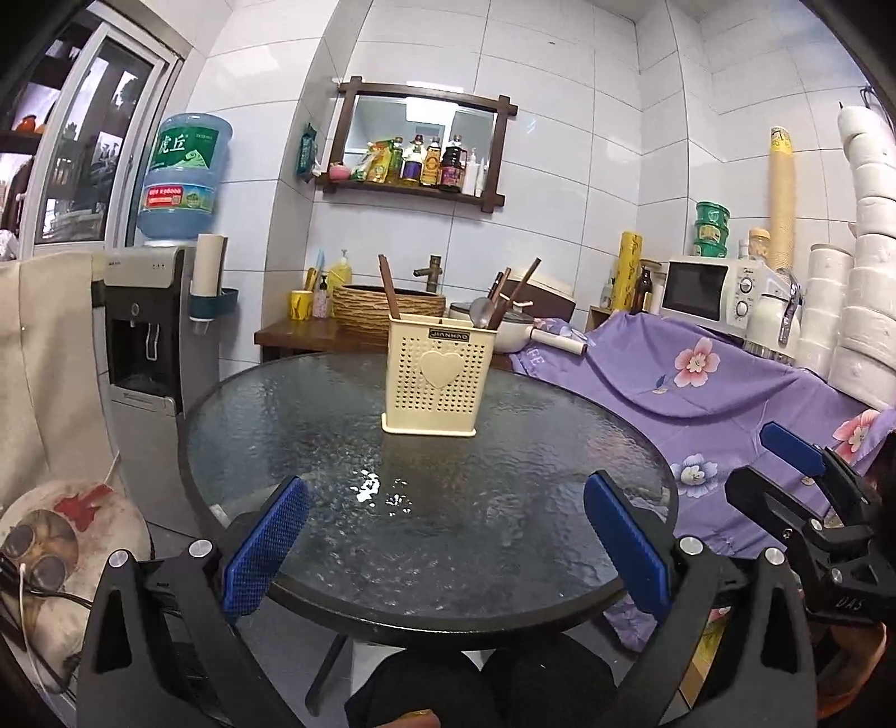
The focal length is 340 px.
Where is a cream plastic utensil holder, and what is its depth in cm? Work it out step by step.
Location: (438, 377)
Endpoints: (387, 372), (484, 380)
Apparent size = √((484 - 387)² + (380 - 372)²) = 97 px
Actual size ≈ 13.2 cm
Distance from the camera = focal length × actual size / apparent size = 340 × 13.2 / 97 = 46.3 cm
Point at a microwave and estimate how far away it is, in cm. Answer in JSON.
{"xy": [712, 294], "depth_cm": 85.1}
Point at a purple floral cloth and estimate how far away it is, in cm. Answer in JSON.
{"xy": [728, 387], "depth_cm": 66.3}
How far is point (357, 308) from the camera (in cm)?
98.8
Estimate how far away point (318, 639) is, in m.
0.68
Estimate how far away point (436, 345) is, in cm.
43.5
